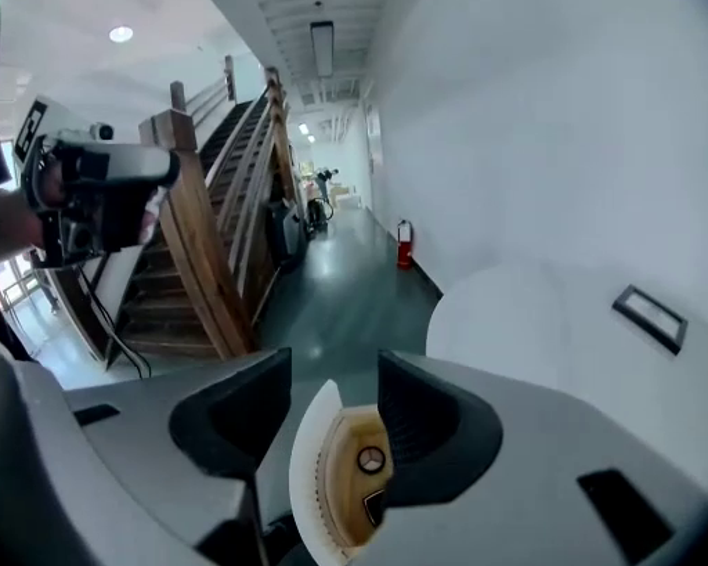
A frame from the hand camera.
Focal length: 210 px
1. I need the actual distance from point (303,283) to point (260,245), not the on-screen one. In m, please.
Approximately 0.569 m.
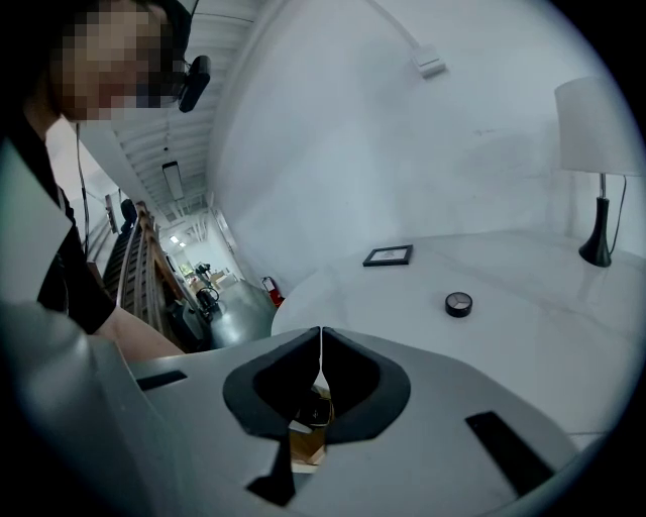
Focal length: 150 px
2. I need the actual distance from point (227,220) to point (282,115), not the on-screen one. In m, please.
Approximately 2.164 m.
